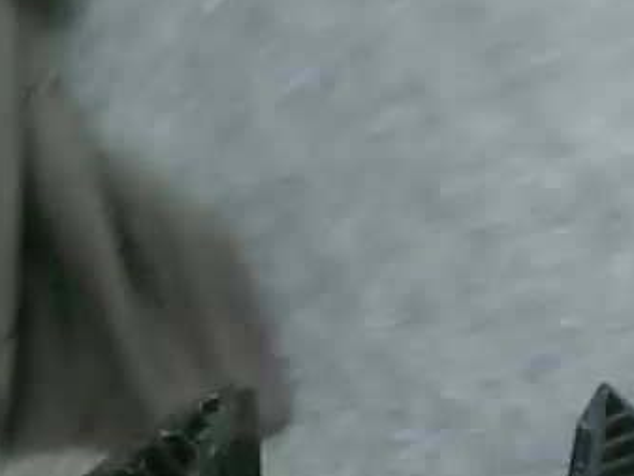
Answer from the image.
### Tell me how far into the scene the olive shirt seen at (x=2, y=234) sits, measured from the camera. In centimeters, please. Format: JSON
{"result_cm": 23}

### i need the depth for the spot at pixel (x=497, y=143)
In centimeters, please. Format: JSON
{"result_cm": 24}

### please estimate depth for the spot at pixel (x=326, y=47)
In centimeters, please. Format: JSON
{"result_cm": 24}

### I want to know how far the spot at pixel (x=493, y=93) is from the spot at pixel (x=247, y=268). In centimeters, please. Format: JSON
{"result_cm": 8}

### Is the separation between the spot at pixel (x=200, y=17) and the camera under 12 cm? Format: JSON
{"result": false}

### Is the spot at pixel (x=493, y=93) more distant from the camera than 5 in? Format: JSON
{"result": true}

